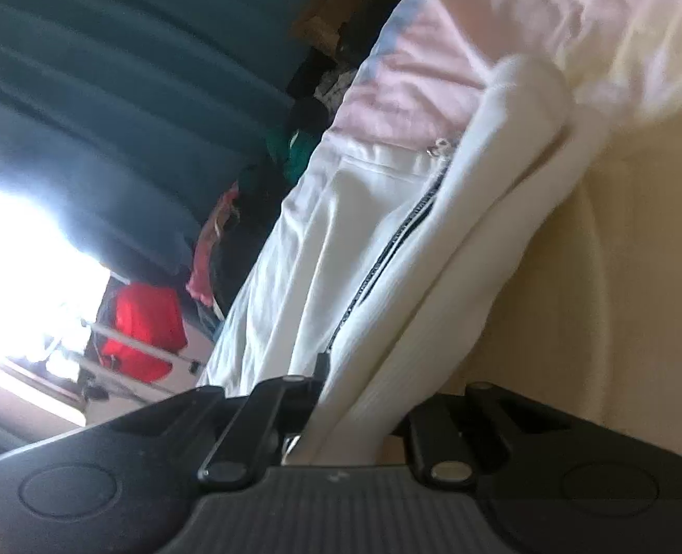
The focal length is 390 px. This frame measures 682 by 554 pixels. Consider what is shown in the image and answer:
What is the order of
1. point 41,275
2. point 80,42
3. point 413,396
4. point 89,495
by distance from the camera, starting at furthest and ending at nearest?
point 41,275, point 80,42, point 413,396, point 89,495

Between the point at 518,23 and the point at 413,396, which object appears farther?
the point at 518,23

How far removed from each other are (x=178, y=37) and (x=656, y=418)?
1.651 m

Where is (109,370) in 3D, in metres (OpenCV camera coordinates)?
(-0.645, 0.261, 0.916)

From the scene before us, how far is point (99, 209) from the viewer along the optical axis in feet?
4.039

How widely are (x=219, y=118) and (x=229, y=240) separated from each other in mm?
644

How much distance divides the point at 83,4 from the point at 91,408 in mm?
1797

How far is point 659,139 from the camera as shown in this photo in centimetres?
12.9

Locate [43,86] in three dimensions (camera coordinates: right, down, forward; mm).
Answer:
(-1152, -736, 1029)

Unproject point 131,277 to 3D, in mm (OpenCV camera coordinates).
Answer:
(-798, 2, 1327)

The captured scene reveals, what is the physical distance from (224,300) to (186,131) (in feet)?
2.339

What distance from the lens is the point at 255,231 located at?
3.145 ft

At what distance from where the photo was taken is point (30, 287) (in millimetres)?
1352

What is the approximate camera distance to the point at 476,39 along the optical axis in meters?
0.305

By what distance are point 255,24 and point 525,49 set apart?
1.435 metres

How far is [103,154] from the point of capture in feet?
3.928

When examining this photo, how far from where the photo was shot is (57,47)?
3.301 feet

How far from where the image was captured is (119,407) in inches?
59.79

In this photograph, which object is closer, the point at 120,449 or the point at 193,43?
the point at 120,449

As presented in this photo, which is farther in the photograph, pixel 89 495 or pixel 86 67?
pixel 86 67

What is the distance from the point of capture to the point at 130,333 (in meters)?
1.119

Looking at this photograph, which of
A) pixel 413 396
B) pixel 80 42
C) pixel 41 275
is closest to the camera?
pixel 413 396

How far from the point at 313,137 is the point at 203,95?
26.57 inches
